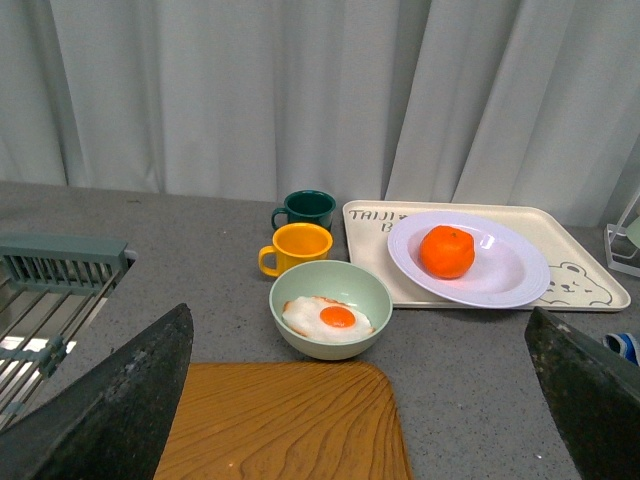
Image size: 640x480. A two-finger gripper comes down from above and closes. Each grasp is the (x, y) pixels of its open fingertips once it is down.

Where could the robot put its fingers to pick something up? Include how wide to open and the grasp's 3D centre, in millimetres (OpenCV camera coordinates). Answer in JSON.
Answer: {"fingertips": [[414, 246], [478, 264]], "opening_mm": 90, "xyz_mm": [177, 13, 558]}

